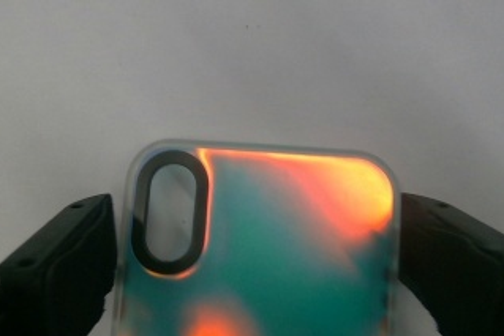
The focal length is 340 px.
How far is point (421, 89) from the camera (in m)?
0.107
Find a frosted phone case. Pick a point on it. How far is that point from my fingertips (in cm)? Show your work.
Where the fingertips would meet: at (249, 209), depth ≈ 11.2 cm
Frosted phone case: at (266, 306), depth ≈ 8.3 cm
Ahead = object depth − fingertip depth = 8.3 − 11.2 = -2.9 cm
Right of the fingertips ≈ 0.2 cm
Down from the fingertips ≈ 2.2 cm
Distance = √(ahead² + right² + down²) = √((-2.9)² + 0.2² + 2.2²) = 3.6 cm
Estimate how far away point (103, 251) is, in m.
0.079
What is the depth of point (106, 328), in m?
0.090
